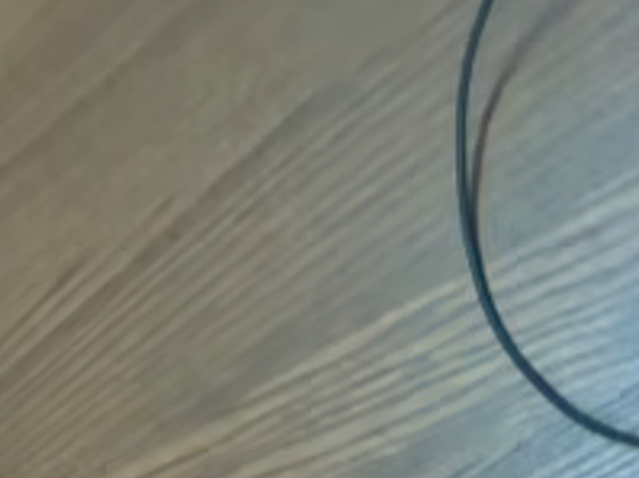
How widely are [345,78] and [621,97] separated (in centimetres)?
12.8

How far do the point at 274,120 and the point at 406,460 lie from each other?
0.591ft

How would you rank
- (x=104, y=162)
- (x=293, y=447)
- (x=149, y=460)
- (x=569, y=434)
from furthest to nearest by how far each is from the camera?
(x=104, y=162) > (x=149, y=460) > (x=293, y=447) > (x=569, y=434)

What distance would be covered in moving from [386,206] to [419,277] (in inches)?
1.48

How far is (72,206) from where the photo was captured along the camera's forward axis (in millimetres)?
585

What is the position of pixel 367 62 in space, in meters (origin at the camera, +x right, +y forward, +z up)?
(0.021, 0.514, 0.085)

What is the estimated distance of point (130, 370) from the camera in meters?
0.54

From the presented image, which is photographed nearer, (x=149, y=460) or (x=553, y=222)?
(x=553, y=222)

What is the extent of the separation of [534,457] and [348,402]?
0.08 meters

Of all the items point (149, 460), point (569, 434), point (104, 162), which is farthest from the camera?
point (104, 162)

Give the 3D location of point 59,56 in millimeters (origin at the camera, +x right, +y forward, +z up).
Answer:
(-160, 625, 113)

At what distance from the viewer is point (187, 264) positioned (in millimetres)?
534

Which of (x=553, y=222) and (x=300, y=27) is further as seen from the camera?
(x=300, y=27)

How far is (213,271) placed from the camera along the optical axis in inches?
20.66

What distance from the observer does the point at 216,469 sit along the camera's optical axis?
0.50m

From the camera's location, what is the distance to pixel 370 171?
498 mm

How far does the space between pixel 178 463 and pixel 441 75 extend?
0.22 metres

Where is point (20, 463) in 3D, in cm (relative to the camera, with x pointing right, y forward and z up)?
(-16.2, 55.3, -12.3)

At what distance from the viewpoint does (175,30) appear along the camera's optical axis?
583mm

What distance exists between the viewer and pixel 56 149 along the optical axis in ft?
1.98

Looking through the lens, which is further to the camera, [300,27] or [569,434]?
[300,27]

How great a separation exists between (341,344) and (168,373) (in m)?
0.10

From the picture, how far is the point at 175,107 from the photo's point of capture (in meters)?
0.57
